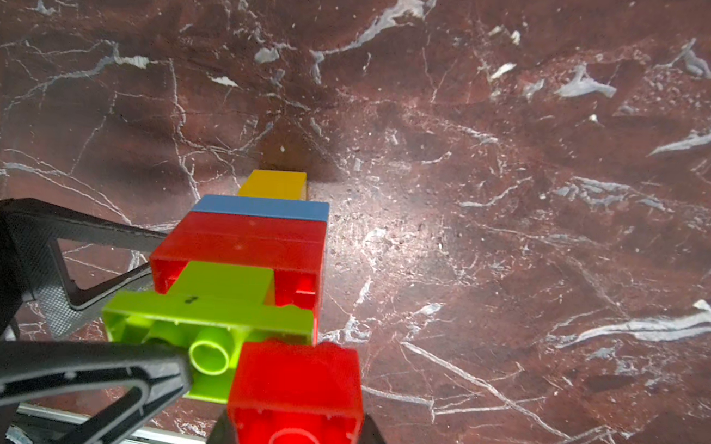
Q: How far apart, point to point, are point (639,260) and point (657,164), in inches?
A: Around 2.1 inches, point to point.
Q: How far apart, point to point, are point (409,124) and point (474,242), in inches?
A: Around 3.1 inches, point to point.
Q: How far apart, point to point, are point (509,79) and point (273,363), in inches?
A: Around 6.9 inches, point to point.
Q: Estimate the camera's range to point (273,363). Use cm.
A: It's 9.4 centimetres away.
